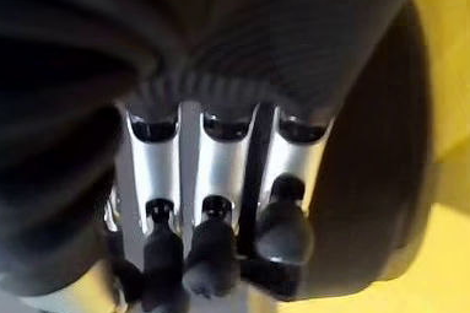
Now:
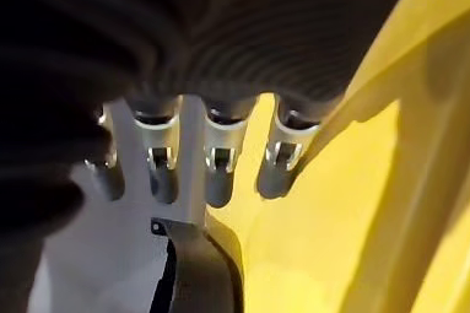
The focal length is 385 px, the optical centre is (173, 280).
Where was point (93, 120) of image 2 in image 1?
on the gripper
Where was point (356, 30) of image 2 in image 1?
on the gripper
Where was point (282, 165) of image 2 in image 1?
on the gripper
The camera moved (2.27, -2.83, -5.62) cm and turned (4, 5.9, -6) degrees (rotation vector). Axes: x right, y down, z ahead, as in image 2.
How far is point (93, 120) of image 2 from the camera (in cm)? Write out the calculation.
Match in image 1: it moves with the camera, so can't triangulate
Estimated depth ≈ 6.3 cm
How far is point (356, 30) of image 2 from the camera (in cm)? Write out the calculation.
Match in image 1: it moves with the camera, so can't triangulate
Estimated depth ≈ 7.5 cm
